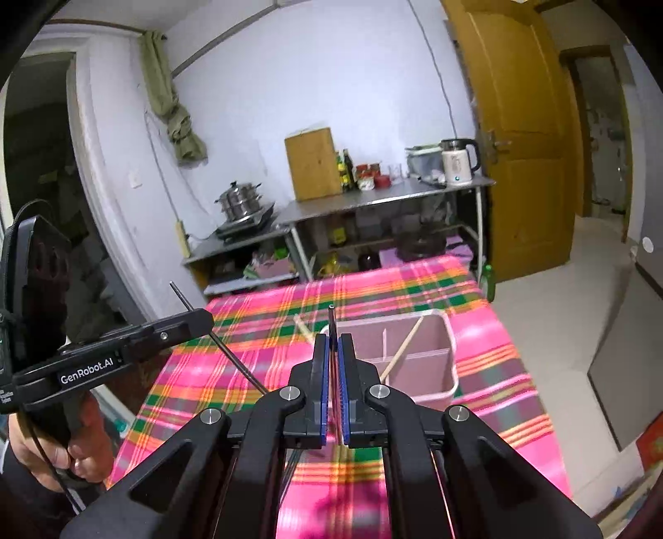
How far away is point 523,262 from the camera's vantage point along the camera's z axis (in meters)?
1.37

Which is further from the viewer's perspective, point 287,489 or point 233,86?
point 233,86

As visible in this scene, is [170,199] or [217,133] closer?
[170,199]

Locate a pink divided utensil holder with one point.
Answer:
(419,357)

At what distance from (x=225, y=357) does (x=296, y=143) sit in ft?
4.60

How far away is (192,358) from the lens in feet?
1.76

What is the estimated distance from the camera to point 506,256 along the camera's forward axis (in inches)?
53.11

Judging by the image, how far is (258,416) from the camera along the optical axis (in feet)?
0.22

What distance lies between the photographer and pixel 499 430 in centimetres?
23.1

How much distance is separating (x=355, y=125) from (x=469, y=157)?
738mm

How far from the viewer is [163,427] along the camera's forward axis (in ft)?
1.19

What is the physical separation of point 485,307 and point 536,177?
133.3cm

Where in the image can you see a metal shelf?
[385,203]

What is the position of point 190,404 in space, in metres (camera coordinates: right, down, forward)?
(-0.280, 0.250, 0.410)

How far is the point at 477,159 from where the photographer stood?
3.388 ft

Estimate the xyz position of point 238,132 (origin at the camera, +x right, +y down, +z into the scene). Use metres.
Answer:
(-0.625, -0.994, 1.452)

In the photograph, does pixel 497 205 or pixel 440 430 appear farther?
pixel 497 205

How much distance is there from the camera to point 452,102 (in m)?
1.23

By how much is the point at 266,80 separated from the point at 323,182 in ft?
2.75
